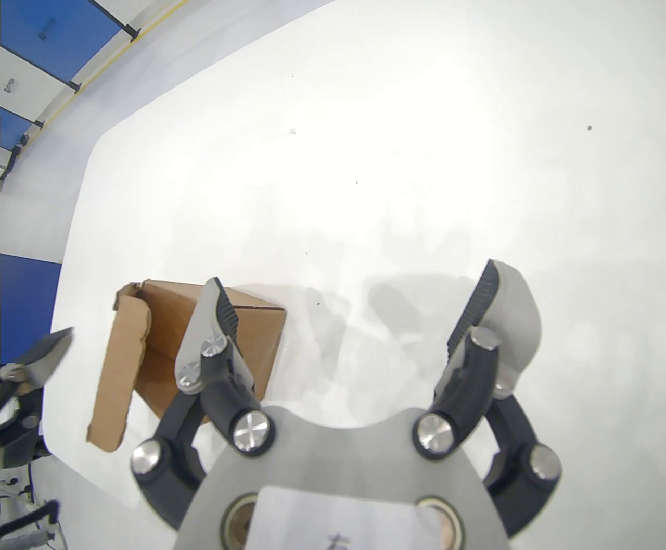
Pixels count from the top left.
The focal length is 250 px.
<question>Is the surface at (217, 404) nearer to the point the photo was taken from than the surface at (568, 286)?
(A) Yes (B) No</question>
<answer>(A)</answer>
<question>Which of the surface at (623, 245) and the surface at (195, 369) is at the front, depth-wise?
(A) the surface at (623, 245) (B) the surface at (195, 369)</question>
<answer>(B)</answer>
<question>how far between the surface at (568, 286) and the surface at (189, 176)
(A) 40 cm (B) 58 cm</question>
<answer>(A)</answer>
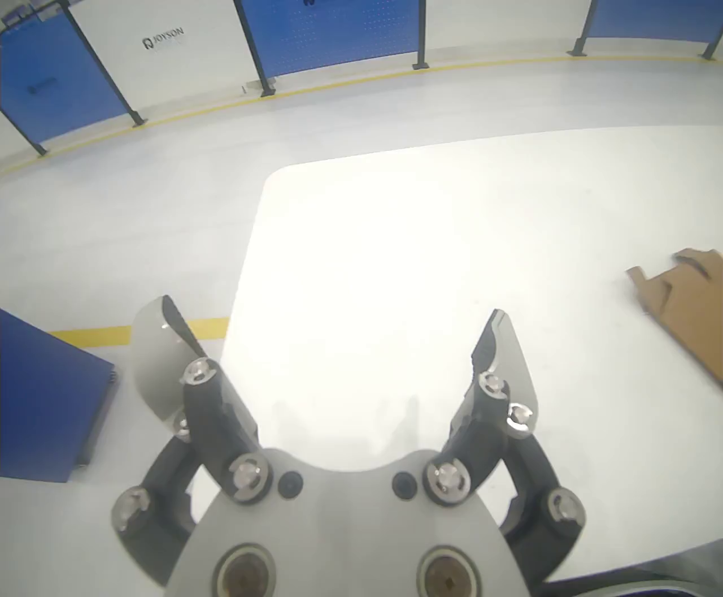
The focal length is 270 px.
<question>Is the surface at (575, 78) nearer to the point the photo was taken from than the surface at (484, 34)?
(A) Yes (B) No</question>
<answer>(A)</answer>
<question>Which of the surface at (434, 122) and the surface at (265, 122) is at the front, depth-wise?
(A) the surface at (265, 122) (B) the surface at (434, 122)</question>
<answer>(B)</answer>
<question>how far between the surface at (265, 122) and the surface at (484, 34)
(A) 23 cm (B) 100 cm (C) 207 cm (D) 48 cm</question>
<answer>(C)</answer>
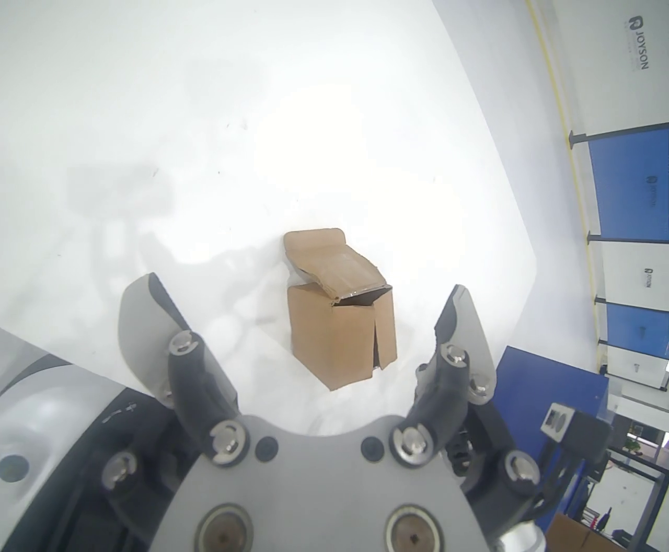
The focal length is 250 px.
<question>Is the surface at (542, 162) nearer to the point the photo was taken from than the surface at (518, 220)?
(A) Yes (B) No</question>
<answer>(B)</answer>
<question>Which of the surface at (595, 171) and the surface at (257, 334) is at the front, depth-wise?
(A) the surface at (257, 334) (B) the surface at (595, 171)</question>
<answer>(A)</answer>
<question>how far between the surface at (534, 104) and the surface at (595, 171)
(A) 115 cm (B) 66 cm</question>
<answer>(A)</answer>
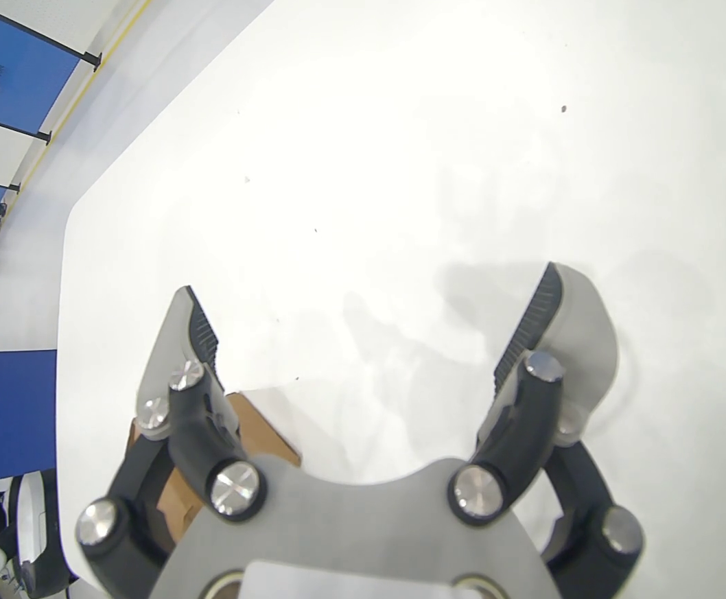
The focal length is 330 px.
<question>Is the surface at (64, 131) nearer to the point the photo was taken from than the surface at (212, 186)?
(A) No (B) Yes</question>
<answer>(A)</answer>
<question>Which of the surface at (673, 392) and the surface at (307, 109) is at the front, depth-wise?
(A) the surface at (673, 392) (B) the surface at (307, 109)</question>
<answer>(A)</answer>
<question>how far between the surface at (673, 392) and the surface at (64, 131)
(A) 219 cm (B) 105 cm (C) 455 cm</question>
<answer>(C)</answer>
